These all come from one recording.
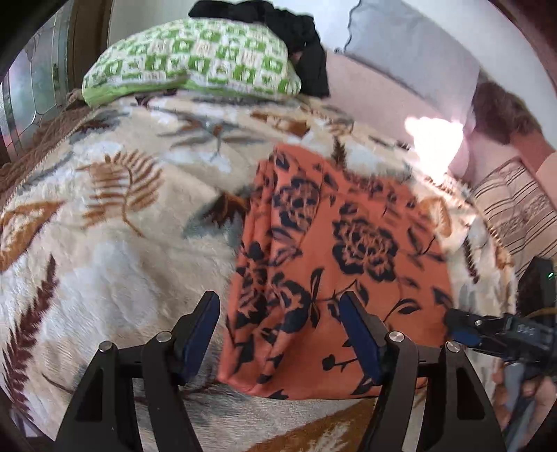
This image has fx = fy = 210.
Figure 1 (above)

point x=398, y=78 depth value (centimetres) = 47.0
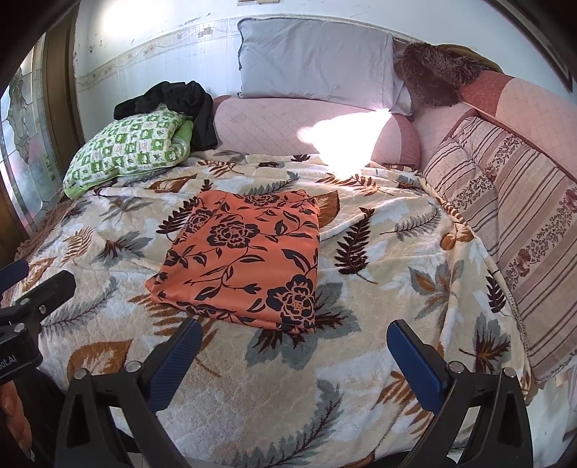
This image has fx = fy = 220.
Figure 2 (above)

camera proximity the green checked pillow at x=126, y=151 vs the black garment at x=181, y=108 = green checked pillow
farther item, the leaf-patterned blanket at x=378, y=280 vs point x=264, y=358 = leaf-patterned blanket at x=378, y=280
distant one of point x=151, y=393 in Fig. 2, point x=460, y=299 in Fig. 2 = point x=460, y=299 in Fig. 2
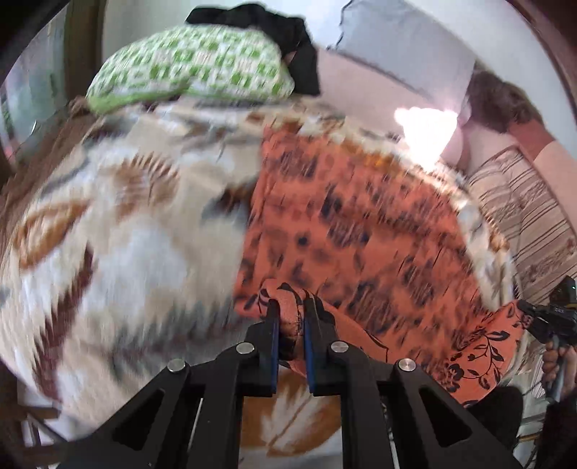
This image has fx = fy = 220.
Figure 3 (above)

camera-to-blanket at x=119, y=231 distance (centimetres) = 20.5
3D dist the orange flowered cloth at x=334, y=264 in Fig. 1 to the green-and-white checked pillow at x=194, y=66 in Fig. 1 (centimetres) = 43.1
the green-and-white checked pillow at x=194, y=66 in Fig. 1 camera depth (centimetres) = 29.0
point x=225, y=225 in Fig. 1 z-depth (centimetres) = 20.9
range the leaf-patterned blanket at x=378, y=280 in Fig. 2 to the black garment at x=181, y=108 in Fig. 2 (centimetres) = 79.0
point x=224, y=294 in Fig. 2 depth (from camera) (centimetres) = 26.5
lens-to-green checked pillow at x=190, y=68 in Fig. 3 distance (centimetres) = 31.8
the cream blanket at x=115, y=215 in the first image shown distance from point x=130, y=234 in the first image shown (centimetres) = 4.0
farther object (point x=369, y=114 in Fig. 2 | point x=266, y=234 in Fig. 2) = point x=369, y=114 in Fig. 2
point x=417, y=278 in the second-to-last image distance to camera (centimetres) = 34.7
